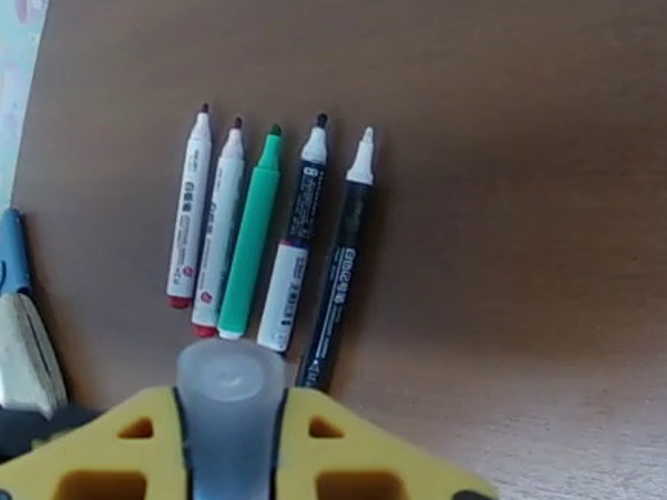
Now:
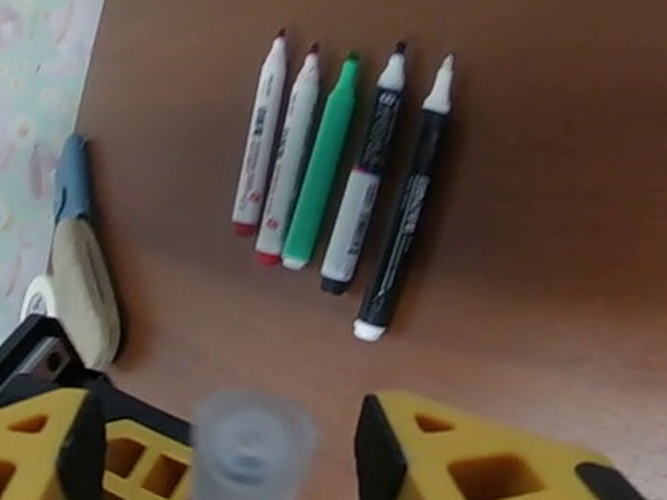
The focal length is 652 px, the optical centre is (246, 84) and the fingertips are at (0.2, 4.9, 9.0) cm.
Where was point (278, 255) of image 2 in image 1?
[213, 327]
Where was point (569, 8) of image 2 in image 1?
[489, 72]
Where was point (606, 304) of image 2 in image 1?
[540, 362]
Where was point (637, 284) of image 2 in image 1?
[570, 341]
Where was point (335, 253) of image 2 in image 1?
[268, 325]
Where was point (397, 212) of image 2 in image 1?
[327, 283]
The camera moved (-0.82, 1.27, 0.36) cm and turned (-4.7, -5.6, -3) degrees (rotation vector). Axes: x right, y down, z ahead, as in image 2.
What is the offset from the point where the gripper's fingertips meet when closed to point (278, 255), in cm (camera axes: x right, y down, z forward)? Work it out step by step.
In image 1: (213, 327)
Lens distortion: too large to triangulate
Depth ≈ 35.5 cm
Right of the camera ≈ 1.8 cm
Down from the camera ≈ 9.6 cm
Offset = (right, down, depth) - fingertips = (1.8, 9.6, 35.5) - (0.2, 4.9, 9.0) = (1.6, 4.7, 26.5) cm
Would the fingertips close on that exact spot? no
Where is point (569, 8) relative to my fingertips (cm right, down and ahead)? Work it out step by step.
In image 1: (489, 72)
Lens distortion: too large to triangulate
Depth ≈ 25.5 cm
Right of the camera ≈ 14.1 cm
Down from the camera ≈ -3.3 cm
Offset = (right, down, depth) - fingertips = (14.1, -3.3, 25.5) - (0.2, 4.9, 9.0) = (13.9, -8.2, 16.5) cm
Would the fingertips close on that exact spot? no
